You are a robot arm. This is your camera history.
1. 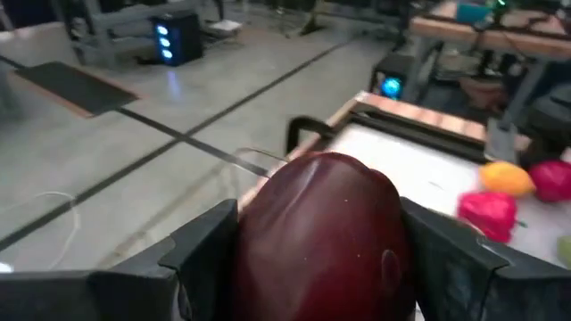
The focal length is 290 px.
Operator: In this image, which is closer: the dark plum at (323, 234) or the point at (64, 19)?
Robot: the dark plum at (323, 234)
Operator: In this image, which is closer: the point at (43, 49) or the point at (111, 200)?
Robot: the point at (111, 200)
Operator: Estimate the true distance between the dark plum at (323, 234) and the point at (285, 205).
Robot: 1.5 cm
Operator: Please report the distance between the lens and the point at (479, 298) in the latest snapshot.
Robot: 6.2 cm
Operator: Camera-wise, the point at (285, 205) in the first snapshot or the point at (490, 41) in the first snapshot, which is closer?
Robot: the point at (285, 205) in the first snapshot
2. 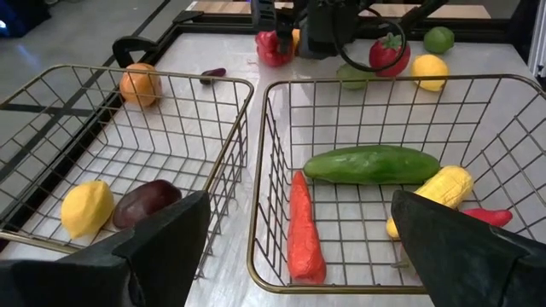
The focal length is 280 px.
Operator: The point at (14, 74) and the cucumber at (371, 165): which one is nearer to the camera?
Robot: the cucumber at (371, 165)
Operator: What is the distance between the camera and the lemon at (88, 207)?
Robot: 31.3 cm
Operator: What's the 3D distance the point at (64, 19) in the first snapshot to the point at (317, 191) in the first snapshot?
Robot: 403.7 cm
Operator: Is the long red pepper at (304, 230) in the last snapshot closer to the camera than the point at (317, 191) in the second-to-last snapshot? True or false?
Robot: false
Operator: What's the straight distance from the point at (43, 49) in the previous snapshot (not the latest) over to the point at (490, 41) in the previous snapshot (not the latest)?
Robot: 461.9 cm
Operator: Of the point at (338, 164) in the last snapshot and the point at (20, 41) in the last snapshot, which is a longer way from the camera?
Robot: the point at (20, 41) in the last snapshot
